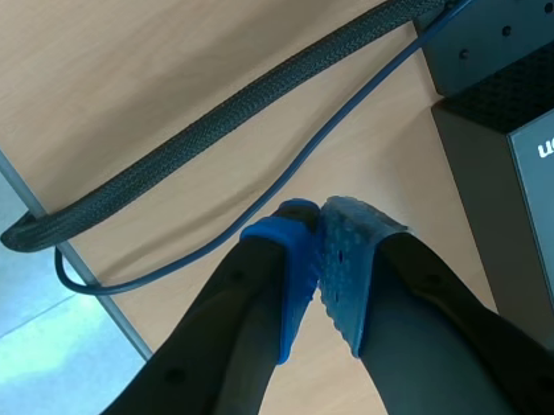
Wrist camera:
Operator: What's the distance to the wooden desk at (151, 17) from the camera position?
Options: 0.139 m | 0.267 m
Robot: 0.267 m
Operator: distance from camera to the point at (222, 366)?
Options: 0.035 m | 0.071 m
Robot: 0.071 m
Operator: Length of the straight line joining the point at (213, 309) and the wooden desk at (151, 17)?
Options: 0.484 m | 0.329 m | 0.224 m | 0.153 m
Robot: 0.224 m
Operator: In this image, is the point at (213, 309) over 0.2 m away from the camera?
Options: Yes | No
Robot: No
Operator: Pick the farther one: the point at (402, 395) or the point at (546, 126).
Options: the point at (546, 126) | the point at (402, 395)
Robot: the point at (546, 126)
